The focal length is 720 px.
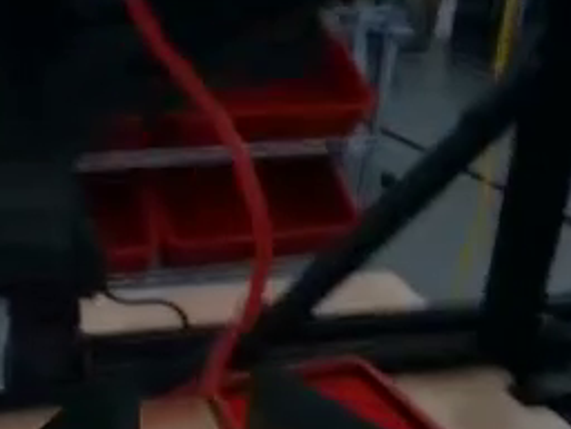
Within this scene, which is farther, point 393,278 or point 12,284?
point 393,278

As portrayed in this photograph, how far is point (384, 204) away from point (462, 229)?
8.595 feet

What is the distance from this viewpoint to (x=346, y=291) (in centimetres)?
71.0

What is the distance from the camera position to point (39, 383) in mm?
489

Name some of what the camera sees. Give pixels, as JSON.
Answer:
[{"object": "wire", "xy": [259, 224]}]

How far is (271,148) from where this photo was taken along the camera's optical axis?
1919mm

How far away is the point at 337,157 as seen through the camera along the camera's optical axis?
2064 mm

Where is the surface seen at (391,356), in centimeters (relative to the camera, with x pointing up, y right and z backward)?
(-11.0, 7.9, -58.0)

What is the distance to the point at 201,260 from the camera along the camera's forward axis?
191.5 centimetres

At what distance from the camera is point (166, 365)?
524 mm

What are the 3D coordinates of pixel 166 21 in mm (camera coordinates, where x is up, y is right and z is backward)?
(34, -21, -127)

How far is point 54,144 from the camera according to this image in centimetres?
13.8

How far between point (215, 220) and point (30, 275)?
153.7cm

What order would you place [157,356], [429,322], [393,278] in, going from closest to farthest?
1. [157,356]
2. [429,322]
3. [393,278]

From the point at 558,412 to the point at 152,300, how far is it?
32.8cm

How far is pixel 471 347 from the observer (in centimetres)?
60.4

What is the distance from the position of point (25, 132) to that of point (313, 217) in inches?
76.99

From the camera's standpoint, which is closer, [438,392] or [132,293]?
[438,392]
